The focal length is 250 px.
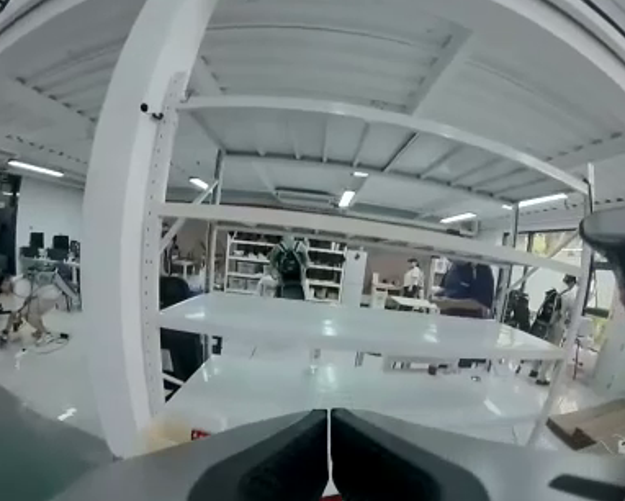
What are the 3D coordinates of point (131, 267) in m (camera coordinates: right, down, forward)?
(-0.669, 0.043, 0.809)

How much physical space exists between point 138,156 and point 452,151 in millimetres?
1249

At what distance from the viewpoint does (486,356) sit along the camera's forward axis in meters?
0.827

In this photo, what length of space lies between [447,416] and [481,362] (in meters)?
0.881

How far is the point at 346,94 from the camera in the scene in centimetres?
221.0

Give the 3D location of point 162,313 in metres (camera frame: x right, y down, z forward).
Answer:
(-0.616, 0.240, 0.907)

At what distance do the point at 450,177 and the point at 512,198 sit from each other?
530 millimetres

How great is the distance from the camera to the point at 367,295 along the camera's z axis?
5940 mm

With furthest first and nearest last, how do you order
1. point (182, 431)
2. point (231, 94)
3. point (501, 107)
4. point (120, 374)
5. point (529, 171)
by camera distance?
point (231, 94), point (501, 107), point (529, 171), point (120, 374), point (182, 431)

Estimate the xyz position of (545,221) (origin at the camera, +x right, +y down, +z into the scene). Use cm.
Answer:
(470.8, -77.7, 390.9)

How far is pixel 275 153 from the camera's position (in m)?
1.394

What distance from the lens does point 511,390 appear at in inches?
42.47

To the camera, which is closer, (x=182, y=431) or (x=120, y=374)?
(x=182, y=431)

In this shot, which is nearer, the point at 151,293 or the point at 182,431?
the point at 182,431

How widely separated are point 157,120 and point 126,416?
119.1cm

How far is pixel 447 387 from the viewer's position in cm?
115.7

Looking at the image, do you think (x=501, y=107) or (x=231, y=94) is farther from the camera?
(x=231, y=94)

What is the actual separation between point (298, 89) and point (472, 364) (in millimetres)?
2807

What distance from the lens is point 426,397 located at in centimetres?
106.1

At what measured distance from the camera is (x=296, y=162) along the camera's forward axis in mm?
1448

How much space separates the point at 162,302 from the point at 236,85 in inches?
83.42

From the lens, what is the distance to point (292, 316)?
3.612ft

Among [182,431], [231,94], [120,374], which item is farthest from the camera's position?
[231,94]
